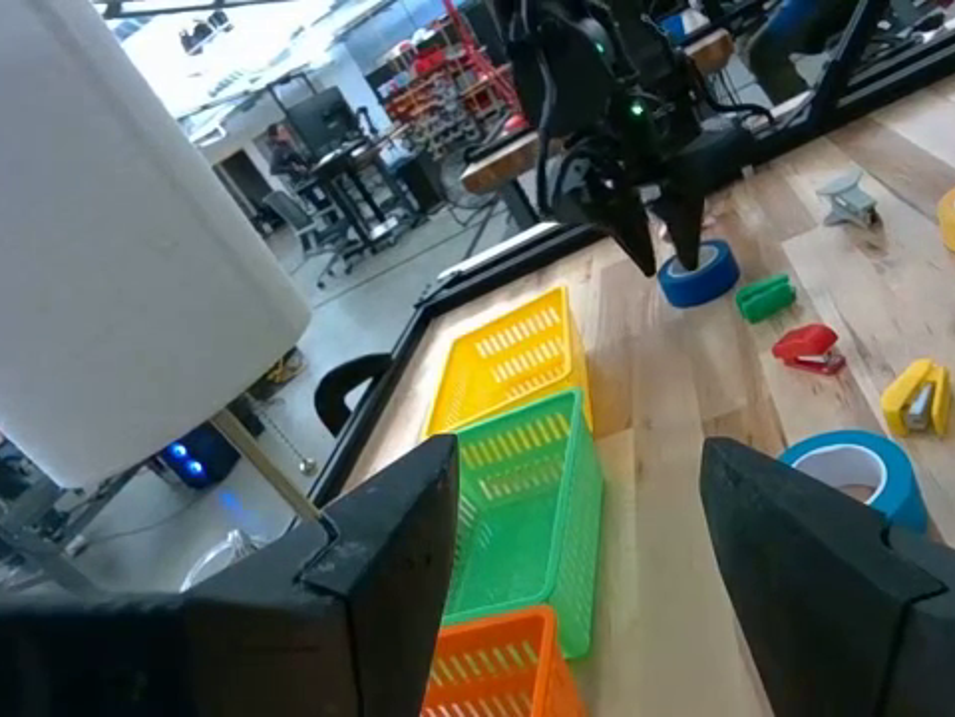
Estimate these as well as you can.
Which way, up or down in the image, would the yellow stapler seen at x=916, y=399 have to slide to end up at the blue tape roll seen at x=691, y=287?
up
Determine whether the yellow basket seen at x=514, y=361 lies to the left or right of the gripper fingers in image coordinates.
left
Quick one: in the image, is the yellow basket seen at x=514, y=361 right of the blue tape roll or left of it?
left
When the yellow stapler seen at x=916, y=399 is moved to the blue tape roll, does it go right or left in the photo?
left
